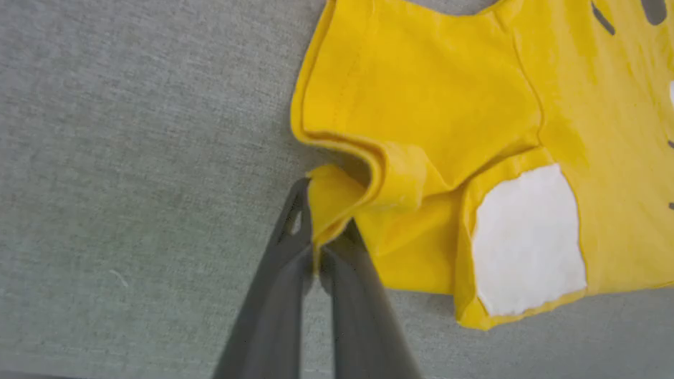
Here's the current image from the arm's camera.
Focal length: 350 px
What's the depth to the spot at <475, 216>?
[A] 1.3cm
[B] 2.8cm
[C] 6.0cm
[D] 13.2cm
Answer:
D
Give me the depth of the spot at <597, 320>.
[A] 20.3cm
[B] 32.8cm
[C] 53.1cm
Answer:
A
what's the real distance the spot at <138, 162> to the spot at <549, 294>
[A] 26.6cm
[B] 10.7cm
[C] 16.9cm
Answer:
C
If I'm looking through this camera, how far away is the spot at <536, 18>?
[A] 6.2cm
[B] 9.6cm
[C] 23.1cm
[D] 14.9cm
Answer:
D
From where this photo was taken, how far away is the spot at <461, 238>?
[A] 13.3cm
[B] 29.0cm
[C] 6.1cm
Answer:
A
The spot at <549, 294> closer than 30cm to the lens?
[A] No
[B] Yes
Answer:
B
